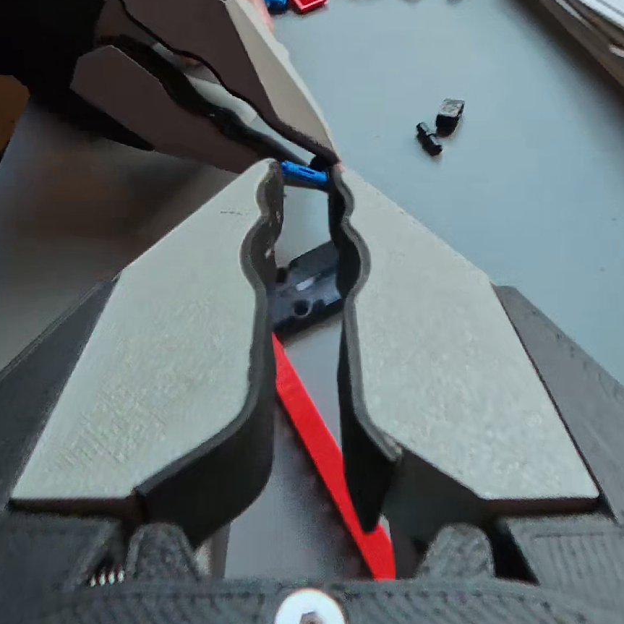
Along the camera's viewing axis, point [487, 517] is 0.067 meters out.
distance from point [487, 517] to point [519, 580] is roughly 0.006 meters
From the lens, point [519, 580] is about 0.065 meters away.
